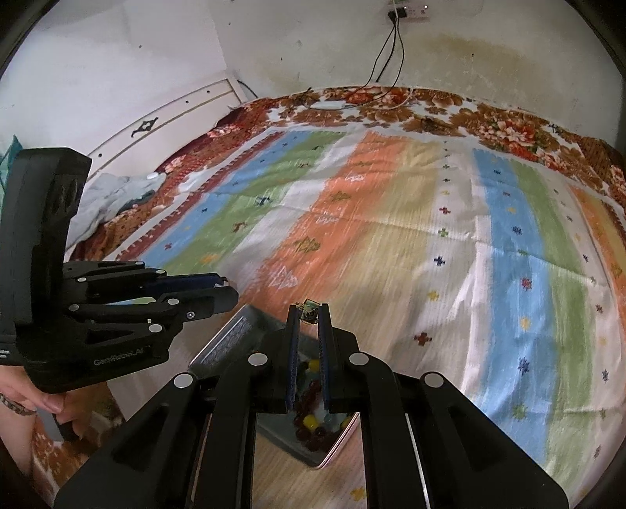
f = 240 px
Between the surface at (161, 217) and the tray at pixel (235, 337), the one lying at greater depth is the surface at (161, 217).
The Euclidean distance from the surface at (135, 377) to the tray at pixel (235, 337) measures 0.18m.
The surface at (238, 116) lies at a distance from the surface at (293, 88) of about 0.32m.
